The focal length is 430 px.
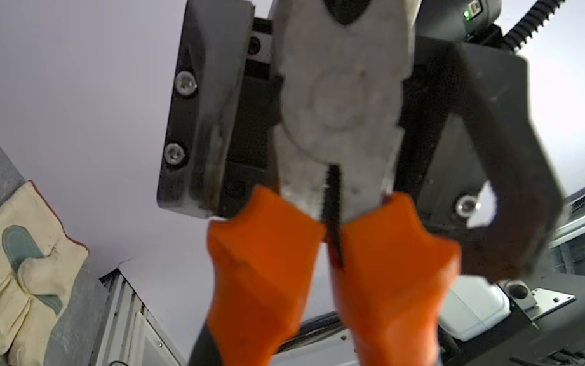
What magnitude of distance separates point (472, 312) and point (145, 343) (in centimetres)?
46.9

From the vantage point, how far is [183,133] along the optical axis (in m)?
0.118

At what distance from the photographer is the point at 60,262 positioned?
0.488 metres

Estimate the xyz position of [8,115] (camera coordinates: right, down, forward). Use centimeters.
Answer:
(-39.1, -8.9, 52.5)

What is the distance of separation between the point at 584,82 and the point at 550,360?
1.196 ft

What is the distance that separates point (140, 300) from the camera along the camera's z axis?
0.706 meters

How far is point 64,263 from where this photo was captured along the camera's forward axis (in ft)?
1.624

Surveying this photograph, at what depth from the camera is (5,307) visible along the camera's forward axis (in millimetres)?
361

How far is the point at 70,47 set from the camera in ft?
1.728

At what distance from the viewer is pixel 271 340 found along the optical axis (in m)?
0.072

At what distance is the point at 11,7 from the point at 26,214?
247 mm

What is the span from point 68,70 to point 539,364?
2.396 ft

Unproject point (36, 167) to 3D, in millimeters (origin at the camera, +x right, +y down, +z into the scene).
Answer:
(-373, -23, 561)

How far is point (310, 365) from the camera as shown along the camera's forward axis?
410 mm

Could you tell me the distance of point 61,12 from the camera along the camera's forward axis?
1.676 ft

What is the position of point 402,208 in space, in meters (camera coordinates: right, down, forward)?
(0.018, 0.005, 0.082)
